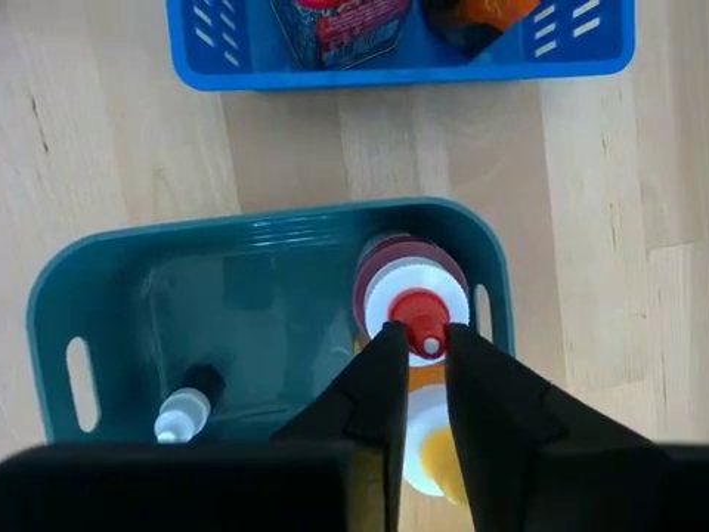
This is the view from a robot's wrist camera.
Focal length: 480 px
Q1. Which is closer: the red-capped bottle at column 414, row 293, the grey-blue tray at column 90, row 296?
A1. The red-capped bottle

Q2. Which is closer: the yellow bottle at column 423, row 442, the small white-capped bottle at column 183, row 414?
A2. The yellow bottle

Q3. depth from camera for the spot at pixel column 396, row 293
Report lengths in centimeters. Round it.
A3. About 12 centimeters

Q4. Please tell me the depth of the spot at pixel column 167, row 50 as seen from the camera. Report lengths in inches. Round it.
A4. About 8 inches

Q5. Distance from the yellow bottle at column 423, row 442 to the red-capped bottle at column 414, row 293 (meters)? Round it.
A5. About 0.04 meters

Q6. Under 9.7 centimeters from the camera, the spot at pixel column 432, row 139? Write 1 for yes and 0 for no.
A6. 0

